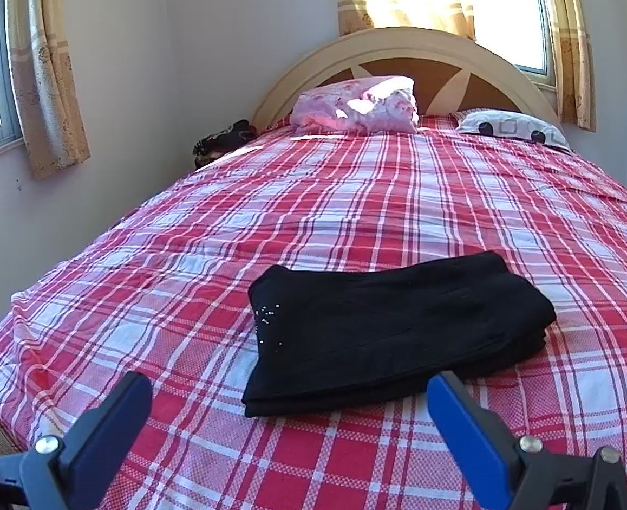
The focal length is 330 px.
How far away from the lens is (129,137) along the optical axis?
60.52 inches

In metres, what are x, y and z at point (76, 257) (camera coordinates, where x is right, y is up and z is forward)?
(-0.474, 0.003, 0.544)

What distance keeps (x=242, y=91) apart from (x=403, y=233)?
1.799 metres

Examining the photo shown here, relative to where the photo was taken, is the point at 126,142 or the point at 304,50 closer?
the point at 126,142

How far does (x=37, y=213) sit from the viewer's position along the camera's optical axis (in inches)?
41.10

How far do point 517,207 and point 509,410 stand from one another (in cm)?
51.3

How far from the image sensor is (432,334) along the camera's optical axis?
277 mm

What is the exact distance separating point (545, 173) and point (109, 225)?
1865mm

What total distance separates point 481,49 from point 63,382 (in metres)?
2.103

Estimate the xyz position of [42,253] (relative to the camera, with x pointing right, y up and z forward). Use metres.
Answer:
(-1.160, 0.031, 1.078)

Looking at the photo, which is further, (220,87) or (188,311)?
(220,87)

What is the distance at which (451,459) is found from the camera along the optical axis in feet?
0.647

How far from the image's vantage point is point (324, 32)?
1.626m

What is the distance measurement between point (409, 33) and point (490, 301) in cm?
177.2

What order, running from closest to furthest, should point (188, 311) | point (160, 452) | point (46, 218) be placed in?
point (160, 452) < point (188, 311) < point (46, 218)

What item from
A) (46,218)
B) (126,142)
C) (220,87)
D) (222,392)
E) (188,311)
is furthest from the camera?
(220,87)

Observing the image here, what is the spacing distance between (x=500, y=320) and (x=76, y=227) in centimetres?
161.7

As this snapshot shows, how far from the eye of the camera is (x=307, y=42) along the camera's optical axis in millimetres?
1672

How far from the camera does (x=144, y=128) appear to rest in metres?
1.640

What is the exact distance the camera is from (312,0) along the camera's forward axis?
5.039 ft

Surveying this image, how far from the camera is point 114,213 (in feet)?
4.860

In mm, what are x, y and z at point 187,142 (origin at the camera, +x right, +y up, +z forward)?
(-840, 774, 2044)

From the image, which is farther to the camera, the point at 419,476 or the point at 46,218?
the point at 46,218
